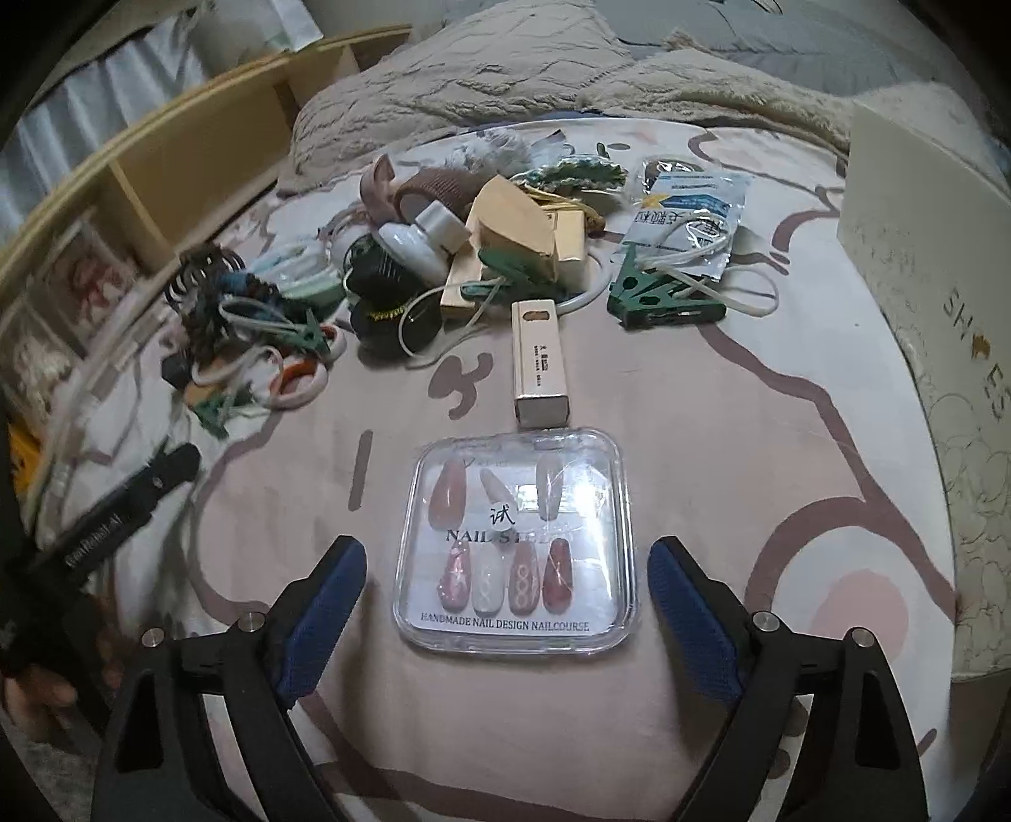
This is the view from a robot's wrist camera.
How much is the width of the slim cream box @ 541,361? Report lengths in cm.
1.9 cm
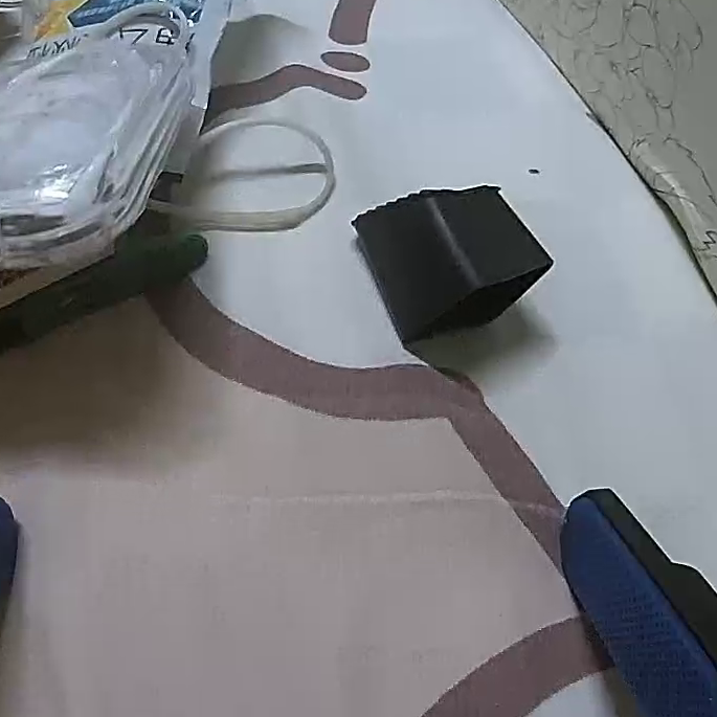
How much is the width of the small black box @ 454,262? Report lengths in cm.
3.2 cm
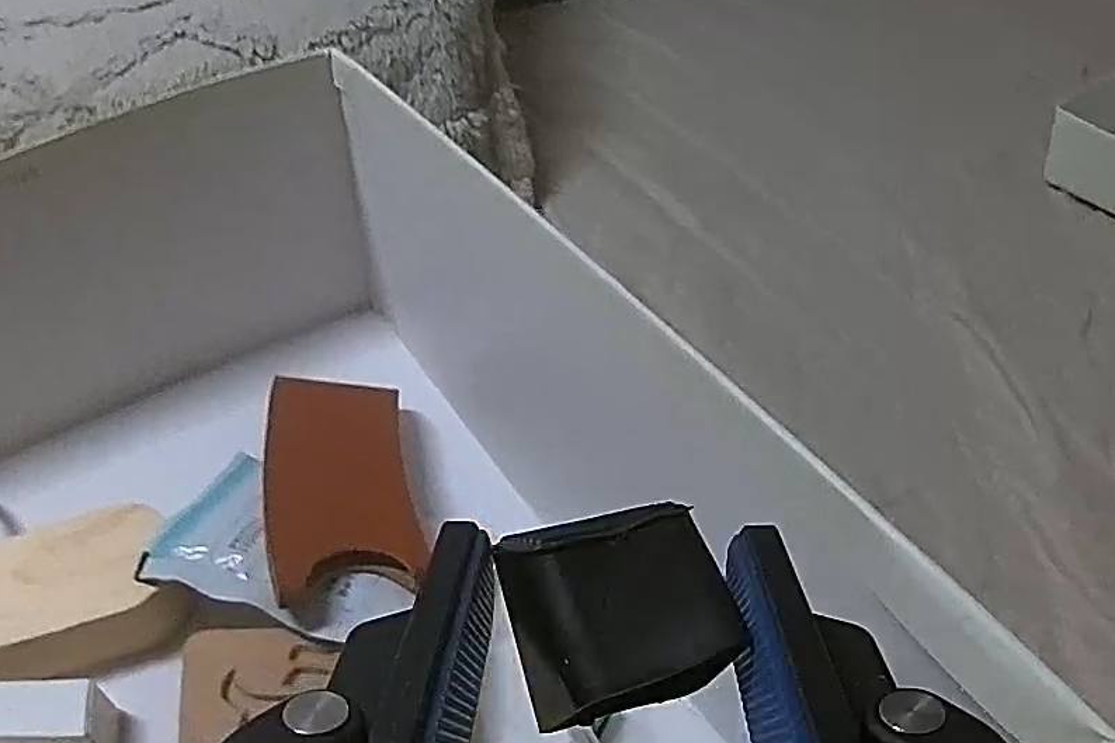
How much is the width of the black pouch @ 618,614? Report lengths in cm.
2.7 cm
